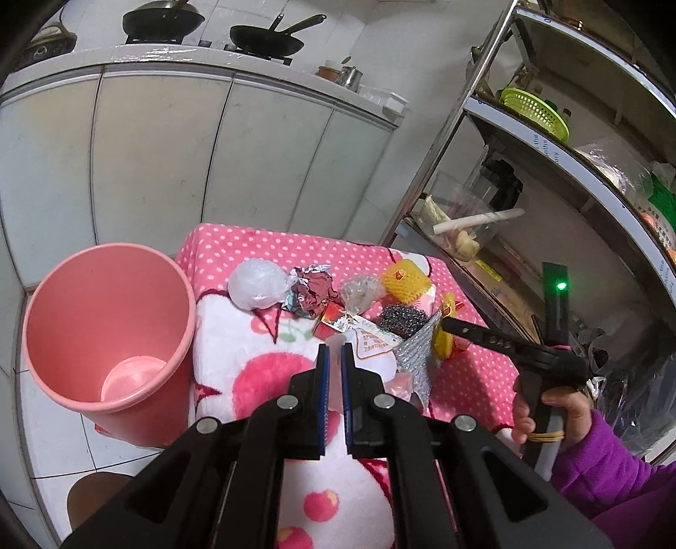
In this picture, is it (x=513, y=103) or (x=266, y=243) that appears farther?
(x=513, y=103)

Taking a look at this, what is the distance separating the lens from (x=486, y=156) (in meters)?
0.762

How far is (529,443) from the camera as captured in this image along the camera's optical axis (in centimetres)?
17.2

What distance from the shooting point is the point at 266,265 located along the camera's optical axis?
0.266 metres

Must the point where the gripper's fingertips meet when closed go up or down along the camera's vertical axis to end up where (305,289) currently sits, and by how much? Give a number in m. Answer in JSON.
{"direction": "up", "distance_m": 0.033}

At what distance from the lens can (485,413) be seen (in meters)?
0.296

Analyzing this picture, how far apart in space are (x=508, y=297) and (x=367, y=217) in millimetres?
840

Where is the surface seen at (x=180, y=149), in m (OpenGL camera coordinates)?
(-0.455, 0.401, -0.583)

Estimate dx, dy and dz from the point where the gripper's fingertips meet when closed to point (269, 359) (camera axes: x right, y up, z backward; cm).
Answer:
(-6.6, -3.7, -11.6)

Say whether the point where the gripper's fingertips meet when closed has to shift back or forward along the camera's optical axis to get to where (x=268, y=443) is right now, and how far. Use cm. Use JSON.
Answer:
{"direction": "back", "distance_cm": 7.1}

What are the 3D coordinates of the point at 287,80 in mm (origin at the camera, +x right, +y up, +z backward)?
(-151, 637, -607)

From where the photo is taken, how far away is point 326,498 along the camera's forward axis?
6.36 inches

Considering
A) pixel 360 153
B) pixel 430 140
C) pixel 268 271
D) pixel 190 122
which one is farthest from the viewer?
pixel 360 153

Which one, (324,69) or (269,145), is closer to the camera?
(269,145)

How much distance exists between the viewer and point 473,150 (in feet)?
2.611

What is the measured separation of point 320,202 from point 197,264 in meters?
0.890

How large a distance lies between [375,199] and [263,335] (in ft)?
3.548

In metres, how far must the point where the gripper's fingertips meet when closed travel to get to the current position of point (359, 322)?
0.178

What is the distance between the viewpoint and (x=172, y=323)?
298 millimetres

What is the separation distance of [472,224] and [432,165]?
7.16 inches

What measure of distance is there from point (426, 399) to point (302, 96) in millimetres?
892

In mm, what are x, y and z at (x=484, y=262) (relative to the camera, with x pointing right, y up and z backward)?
(441, 72, -683)

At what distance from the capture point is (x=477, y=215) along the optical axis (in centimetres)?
58.5

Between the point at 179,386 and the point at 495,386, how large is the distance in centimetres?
44.4

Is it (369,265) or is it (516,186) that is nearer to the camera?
(369,265)

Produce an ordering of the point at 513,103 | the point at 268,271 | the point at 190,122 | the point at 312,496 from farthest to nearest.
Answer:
the point at 190,122, the point at 513,103, the point at 268,271, the point at 312,496

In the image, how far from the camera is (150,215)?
659mm
